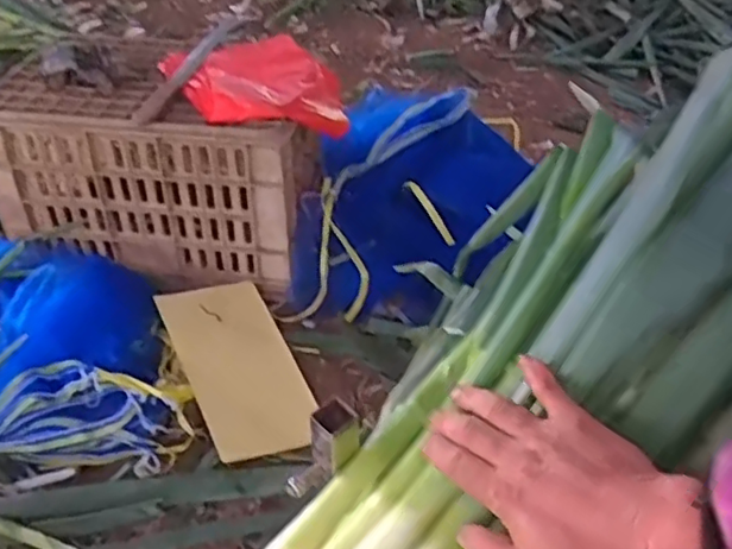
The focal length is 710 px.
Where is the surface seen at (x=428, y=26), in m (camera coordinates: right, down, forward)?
(0.192, -0.763, 2.175)

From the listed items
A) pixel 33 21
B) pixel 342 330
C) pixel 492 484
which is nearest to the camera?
pixel 492 484

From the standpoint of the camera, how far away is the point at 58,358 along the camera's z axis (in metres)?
0.941

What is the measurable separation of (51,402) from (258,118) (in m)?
0.472

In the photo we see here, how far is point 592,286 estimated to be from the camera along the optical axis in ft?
1.536

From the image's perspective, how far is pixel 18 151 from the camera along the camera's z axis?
1.052 meters

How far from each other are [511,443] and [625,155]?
0.760 feet

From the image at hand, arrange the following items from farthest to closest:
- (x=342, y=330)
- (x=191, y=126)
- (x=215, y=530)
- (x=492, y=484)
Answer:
(x=342, y=330), (x=191, y=126), (x=215, y=530), (x=492, y=484)

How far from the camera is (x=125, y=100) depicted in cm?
107.4

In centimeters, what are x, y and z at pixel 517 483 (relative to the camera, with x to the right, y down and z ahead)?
(8.7, 11.9, 40.4)

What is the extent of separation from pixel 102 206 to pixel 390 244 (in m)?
0.463

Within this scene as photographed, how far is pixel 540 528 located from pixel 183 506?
62.7cm

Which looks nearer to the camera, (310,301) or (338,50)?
(310,301)

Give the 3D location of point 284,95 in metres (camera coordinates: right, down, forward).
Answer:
(-0.122, -0.269, 1.062)

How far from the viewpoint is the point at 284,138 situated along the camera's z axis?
1.013 m

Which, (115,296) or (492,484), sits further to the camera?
(115,296)

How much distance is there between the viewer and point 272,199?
41.53 inches

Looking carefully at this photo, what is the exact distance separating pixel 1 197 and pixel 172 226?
27.3cm

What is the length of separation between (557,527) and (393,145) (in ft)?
3.130

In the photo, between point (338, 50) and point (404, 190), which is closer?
point (404, 190)

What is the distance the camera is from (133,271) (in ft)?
3.724

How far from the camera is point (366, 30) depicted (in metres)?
1.996

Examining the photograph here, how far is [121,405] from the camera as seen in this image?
924mm
